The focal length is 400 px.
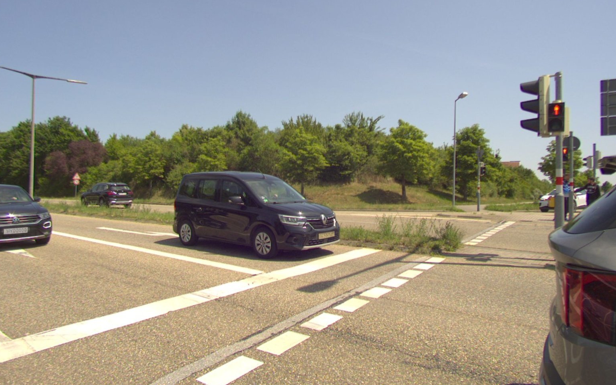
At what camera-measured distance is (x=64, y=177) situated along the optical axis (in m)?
58.4

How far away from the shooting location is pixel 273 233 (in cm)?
783

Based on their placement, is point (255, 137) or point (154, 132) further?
point (154, 132)

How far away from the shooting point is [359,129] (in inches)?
1869

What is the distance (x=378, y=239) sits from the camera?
9518 mm

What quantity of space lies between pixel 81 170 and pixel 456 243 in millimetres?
58350

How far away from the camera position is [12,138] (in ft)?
221

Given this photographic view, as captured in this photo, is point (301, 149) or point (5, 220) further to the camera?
point (301, 149)

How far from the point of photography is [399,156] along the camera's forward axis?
113 ft

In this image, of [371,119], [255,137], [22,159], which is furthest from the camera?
[22,159]

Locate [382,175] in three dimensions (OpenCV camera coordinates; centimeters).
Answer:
(686, -150, 3725)

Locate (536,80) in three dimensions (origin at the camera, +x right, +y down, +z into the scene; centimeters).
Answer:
(441, -210, 785)

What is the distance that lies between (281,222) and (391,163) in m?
28.0

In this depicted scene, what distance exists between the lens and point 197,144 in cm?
4549

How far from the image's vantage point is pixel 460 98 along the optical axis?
26.0 meters

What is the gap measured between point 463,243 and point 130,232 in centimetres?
963

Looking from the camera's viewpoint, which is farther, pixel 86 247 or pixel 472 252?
pixel 86 247

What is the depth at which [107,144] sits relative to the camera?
6565cm

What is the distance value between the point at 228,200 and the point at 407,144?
1114 inches

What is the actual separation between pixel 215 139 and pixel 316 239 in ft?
131

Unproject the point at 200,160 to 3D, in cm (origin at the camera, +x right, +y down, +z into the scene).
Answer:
(-1001, -293, 3673)

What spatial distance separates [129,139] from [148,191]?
85.8ft

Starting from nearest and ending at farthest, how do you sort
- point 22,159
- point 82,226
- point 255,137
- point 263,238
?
point 263,238 < point 82,226 < point 255,137 < point 22,159
